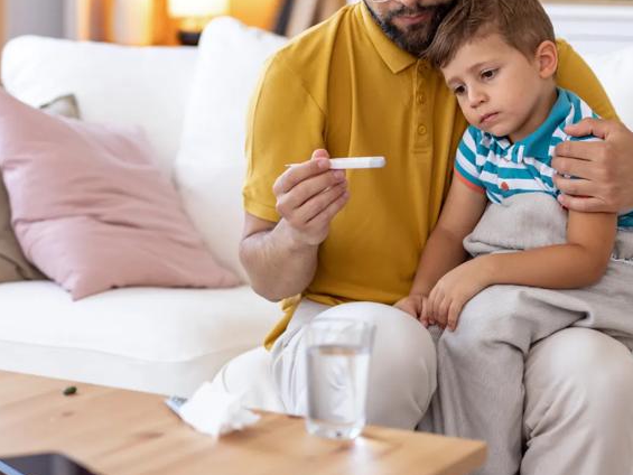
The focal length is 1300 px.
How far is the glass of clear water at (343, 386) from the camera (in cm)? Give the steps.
Opposite edges: (341, 318), (331, 439)
Physical size ≈ 10.8 cm
Size in pixels = √((341 − 331)² + (439 − 318)²) = 121 px
Depth = focal length × physical size / size in pixels = 1300 × 10.8 / 121 = 116.0 cm
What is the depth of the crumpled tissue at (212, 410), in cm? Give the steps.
Opposite edges: (165, 400), (259, 417)
Physical size ≈ 9.1 cm
Size in pixels = √((259 − 165)² + (417 − 400)²) = 96 px
Depth = focal length × physical size / size in pixels = 1300 × 9.1 / 96 = 123.2 cm
